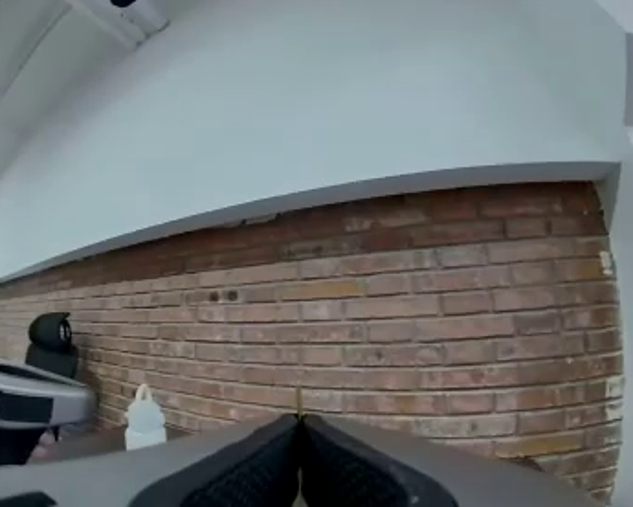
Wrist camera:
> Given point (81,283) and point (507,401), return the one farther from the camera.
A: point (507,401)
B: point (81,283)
B
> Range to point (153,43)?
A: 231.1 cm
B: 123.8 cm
B
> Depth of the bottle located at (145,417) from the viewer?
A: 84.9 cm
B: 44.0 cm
B
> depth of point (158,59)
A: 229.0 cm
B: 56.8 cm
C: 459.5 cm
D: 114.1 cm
D
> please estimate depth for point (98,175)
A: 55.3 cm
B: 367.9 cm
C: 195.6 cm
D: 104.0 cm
D
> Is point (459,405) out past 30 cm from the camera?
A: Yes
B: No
A
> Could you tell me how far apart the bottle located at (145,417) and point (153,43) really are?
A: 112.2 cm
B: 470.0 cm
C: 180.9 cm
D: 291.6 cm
C
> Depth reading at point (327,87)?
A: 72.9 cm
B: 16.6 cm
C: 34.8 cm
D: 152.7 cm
A
